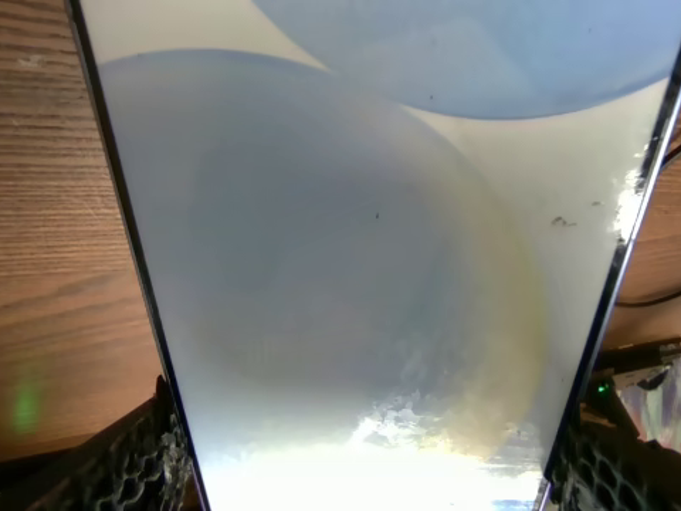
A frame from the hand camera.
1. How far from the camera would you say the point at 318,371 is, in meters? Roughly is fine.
0.08 m
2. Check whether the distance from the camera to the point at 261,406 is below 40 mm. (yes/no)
No
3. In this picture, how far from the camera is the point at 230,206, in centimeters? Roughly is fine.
7 cm
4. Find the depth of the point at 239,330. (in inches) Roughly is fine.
3 in
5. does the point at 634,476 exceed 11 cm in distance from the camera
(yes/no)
No
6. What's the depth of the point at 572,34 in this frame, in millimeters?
52 mm
